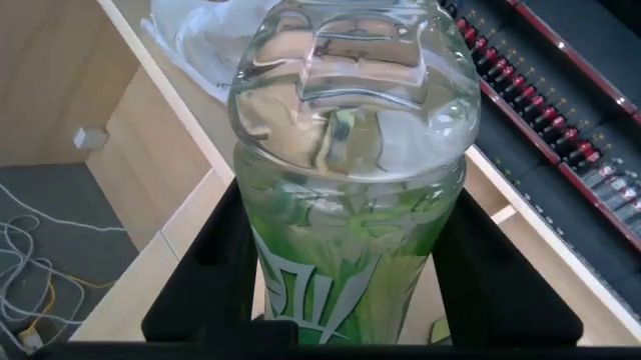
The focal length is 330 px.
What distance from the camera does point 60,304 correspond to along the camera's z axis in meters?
1.006

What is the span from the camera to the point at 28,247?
1.056 m

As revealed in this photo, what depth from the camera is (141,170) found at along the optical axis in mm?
1287

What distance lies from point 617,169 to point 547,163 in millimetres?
290

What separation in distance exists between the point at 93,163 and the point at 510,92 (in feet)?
6.713

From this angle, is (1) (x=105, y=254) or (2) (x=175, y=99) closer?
(2) (x=175, y=99)

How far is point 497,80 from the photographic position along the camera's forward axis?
1.749 metres

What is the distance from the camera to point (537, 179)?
1862 millimetres

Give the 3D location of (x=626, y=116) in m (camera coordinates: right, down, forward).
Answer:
(1.456, -0.296, 1.562)

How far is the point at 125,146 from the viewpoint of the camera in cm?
132.4

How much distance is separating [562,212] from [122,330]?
2.114 meters

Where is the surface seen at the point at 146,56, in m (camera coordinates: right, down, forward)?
(-0.208, -0.147, 0.391)

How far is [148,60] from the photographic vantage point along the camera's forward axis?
15.41 inches

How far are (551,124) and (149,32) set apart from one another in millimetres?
1909

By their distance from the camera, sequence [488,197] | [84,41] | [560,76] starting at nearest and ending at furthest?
[488,197] < [84,41] < [560,76]

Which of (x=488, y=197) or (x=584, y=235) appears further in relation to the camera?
(x=584, y=235)

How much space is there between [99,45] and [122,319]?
2.911 feet

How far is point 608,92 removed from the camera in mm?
1548

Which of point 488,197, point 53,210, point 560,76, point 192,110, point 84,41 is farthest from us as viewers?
point 560,76

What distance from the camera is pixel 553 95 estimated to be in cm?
169.4

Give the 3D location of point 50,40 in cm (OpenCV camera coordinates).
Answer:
(-75.4, -38.7, 91.3)

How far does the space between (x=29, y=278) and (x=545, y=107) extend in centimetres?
227.7

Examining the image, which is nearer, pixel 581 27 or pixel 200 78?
pixel 200 78
